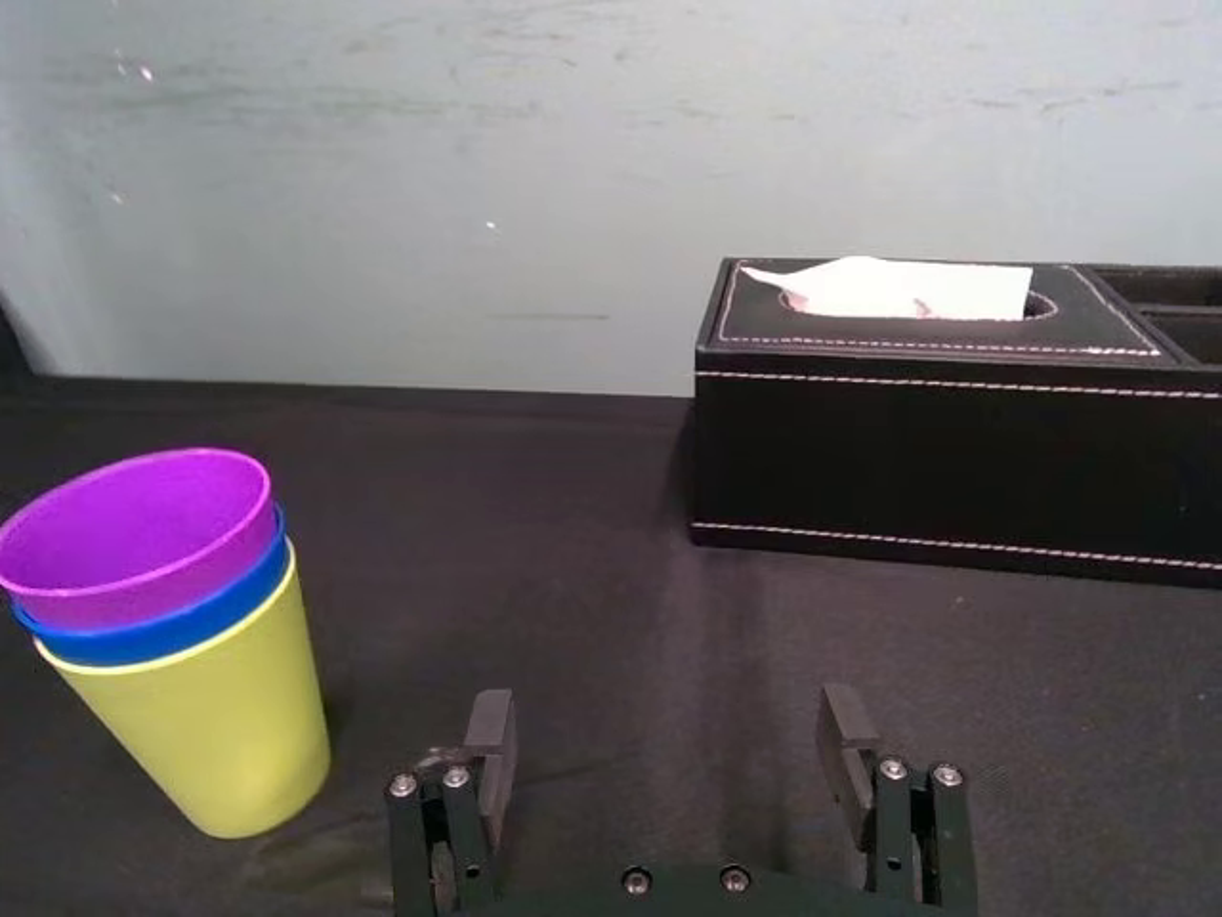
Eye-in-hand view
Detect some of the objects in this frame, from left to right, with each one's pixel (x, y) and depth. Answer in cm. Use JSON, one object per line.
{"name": "purple cup", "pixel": [151, 535], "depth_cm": 21.8}
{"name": "blue cup", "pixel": [182, 629], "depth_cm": 17.6}
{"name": "yellow cup", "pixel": [231, 726], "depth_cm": 19.8}
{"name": "white tissue", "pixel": [852, 285], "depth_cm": 32.6}
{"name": "black leather tissue box", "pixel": [1081, 434], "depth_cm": 27.7}

